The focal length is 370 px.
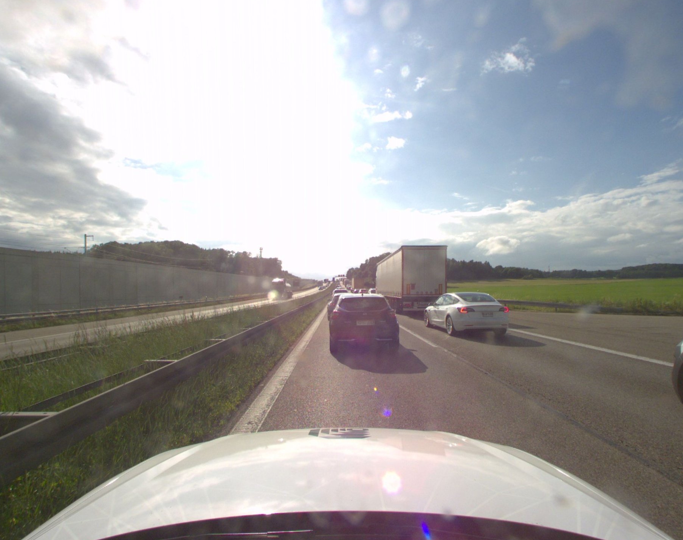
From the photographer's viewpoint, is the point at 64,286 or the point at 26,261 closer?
the point at 26,261

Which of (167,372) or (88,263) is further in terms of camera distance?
(88,263)

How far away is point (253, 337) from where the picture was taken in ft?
27.1

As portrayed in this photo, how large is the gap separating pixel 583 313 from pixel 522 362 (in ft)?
59.4

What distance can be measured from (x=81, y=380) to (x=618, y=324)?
18120 mm

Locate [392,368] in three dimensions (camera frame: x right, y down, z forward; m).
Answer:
(1.04, 1.99, 7.45)

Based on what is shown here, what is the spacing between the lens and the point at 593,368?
6891 millimetres

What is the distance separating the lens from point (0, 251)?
26.7m

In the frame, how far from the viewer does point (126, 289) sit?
42453mm

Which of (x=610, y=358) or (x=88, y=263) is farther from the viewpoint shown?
(x=88, y=263)

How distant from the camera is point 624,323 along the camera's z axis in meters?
15.6

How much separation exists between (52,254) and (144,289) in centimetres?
1533

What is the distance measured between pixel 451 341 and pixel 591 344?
3531mm

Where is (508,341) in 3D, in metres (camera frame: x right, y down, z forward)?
(4.80, 2.05, 10.58)

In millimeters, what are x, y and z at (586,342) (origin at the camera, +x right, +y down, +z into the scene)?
(6777, 1979, 10217)

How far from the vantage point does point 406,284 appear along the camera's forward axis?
20905 millimetres

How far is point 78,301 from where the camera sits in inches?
1347

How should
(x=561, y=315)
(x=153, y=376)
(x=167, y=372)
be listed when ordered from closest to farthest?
(x=153, y=376), (x=167, y=372), (x=561, y=315)

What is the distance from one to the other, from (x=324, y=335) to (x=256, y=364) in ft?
18.3

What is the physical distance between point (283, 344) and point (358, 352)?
2.44 m

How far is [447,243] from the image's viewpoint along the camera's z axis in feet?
69.4

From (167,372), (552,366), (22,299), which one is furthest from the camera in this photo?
(22,299)

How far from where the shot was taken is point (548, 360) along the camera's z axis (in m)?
7.79
